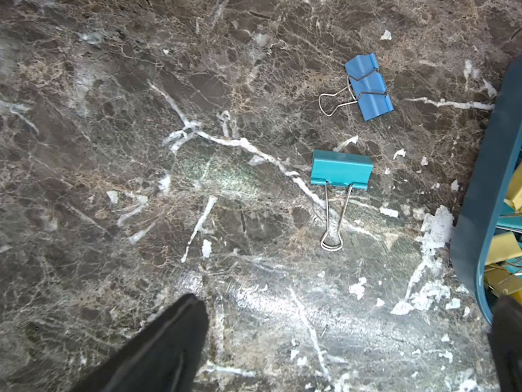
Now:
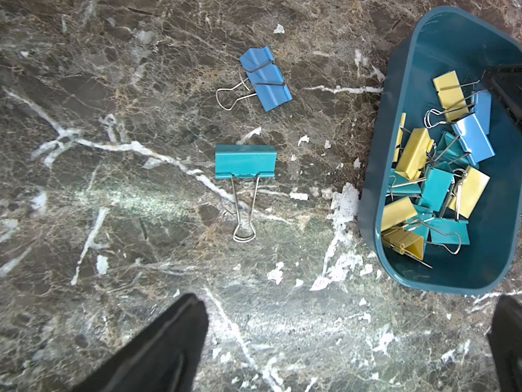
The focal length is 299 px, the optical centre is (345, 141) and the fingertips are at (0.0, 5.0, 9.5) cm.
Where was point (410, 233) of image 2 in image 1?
[515, 277]
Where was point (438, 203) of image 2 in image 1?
out of view
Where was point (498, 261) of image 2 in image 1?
out of view
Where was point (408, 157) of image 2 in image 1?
[518, 184]
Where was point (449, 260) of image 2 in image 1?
out of view
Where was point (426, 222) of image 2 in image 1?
out of view
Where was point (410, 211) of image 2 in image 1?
[515, 249]
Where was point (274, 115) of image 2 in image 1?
[372, 125]
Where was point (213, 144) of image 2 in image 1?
[312, 148]
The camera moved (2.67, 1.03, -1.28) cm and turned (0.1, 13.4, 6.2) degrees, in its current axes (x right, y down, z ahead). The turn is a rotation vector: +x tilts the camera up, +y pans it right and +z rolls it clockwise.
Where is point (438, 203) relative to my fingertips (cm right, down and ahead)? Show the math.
Match in image 1: out of view, so can't triangulate
Depth by eye ≈ 32.3 cm
Right of the camera ≈ 10.1 cm
Down from the camera ≈ 6.2 cm
Offset = (right, down, depth) − fingertips = (10.1, 6.2, 32.3) − (0.0, 5.0, 9.5) = (10.1, 1.2, 22.8) cm
Between the fingers? no
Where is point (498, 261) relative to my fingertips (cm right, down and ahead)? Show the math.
Match in image 1: out of view, so can't triangulate
Depth by eye ≈ 30.5 cm
Right of the camera ≈ 15.7 cm
Down from the camera ≈ 11.4 cm
Offset = (right, down, depth) − fingertips = (15.7, 11.4, 30.5) − (0.0, 5.0, 9.5) = (15.7, 6.4, 21.0) cm
Between the fingers? no
